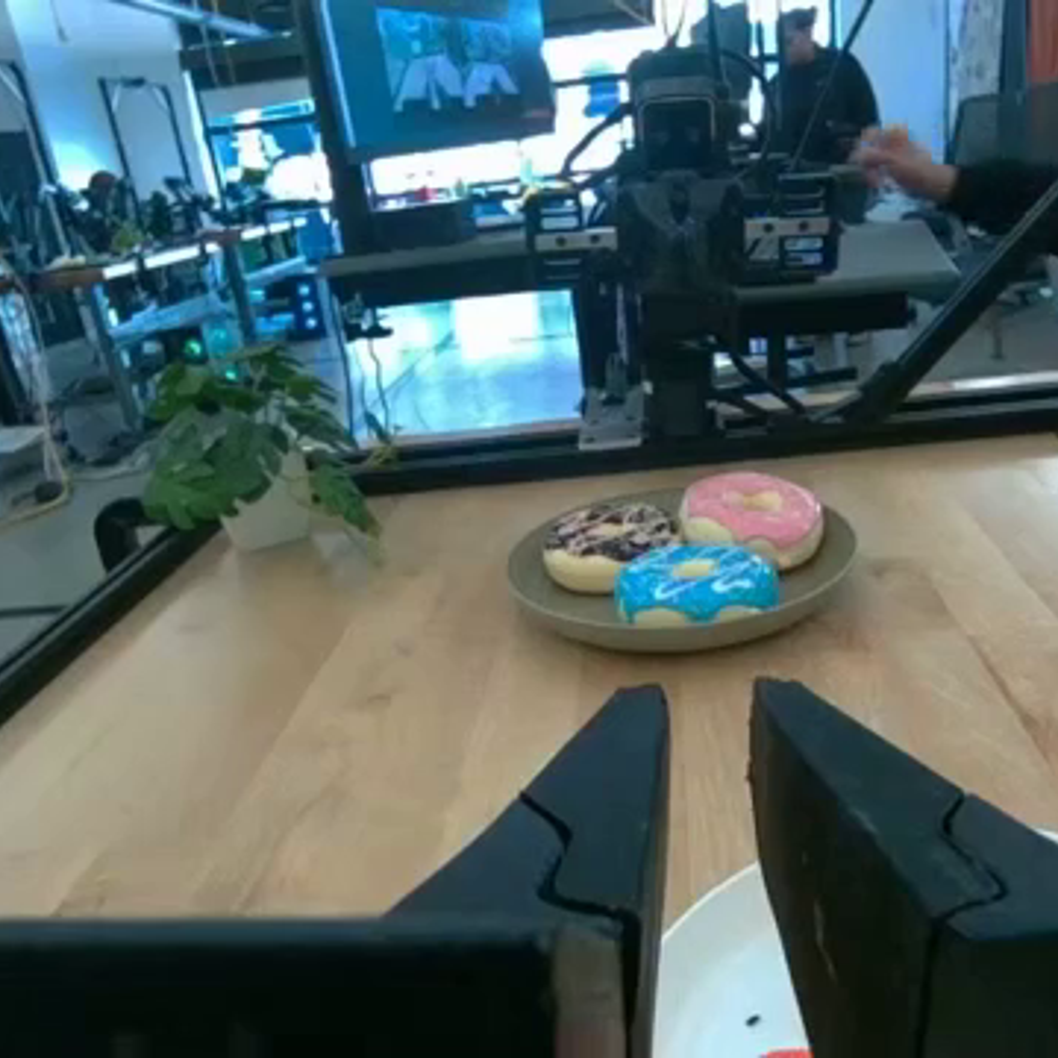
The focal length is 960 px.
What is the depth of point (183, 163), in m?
3.796
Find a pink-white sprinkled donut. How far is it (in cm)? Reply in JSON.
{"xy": [756, 512], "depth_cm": 51.0}
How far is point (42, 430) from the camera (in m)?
3.279
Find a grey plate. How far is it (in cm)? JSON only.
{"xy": [580, 615], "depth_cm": 49.1}
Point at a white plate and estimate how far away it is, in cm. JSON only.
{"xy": [724, 985], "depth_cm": 27.1}
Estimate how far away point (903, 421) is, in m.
0.701
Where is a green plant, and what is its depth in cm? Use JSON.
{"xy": [239, 407], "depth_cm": 62.1}
